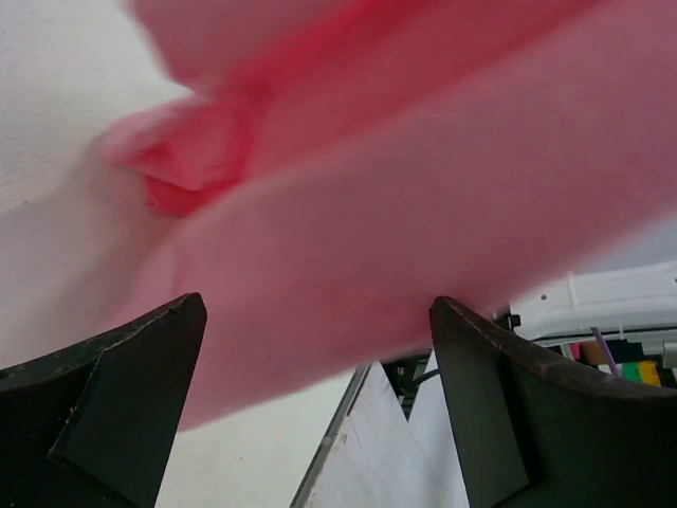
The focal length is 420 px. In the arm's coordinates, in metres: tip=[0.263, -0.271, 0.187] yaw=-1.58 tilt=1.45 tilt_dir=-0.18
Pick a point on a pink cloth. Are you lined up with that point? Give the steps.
Pink cloth: pixel (402, 212)
Going straight down, the gripper lands at: (93, 364)
Error right in the image ≈ 0.016 m
Error up in the image ≈ 0.036 m
Image right, in the arm's axes = (cos(yaw), sin(yaw)) = (cos(-1.58), sin(-1.58)) = (-0.009, -1.000)
Image up, in the arm's axes = (-sin(yaw), cos(yaw)) = (1.000, -0.009)
Move = error right × image right + error up × image up = 0.016 × (-0.009, -1.000) + 0.036 × (1.000, -0.009) = (0.036, -0.016) m
Target = tip + move = (0.263, -0.271) + (0.036, -0.016) = (0.299, -0.287) m
Length of the move = √(0.036² + (-0.016)²) = 0.039 m
Lined up (within 0.02 m)? 0.039 ≥ 0.02, so no
